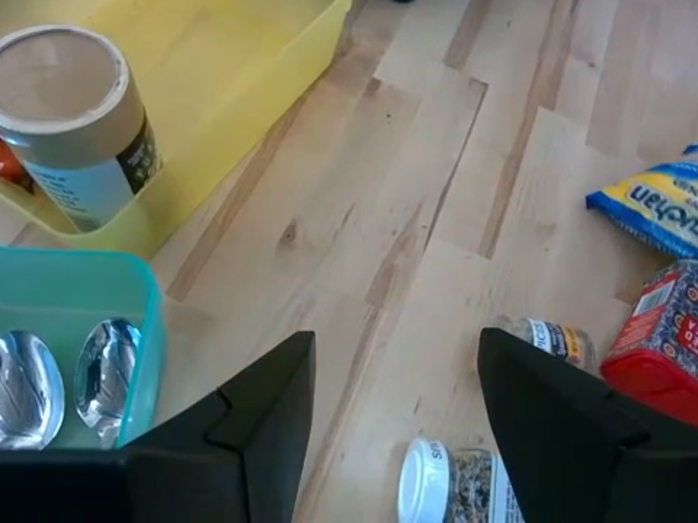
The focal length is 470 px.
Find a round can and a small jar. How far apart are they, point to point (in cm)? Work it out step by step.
Round can: at (53, 84), depth ≈ 18.8 cm
Small jar: at (454, 487), depth ≈ 21.5 cm
Offset in the image plane ≈ 24.2 cm
Depth offset = 21.5 - 18.8 = 2.7 cm
Distance = √(offset in the image plane² + depth offset²) = √(24.2² + 2.7²) = 24.4 cm
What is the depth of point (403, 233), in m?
0.314
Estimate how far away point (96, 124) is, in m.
0.186
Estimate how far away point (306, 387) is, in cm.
9.1
